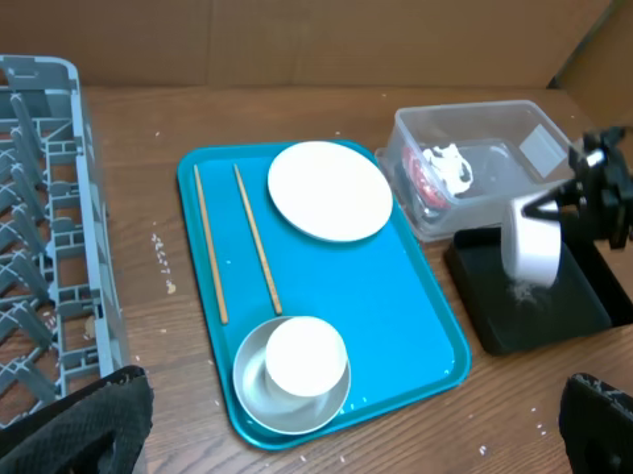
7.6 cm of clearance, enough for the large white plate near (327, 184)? No.
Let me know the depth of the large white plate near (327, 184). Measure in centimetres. Depth: 64.6 cm.
